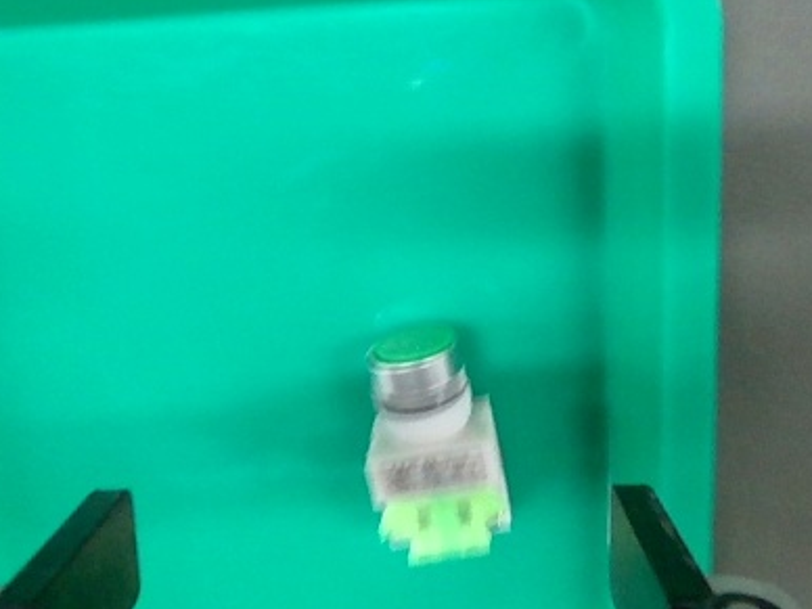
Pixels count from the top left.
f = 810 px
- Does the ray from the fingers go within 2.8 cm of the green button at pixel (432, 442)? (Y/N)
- Y
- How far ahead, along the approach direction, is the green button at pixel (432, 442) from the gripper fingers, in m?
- ~0.069 m
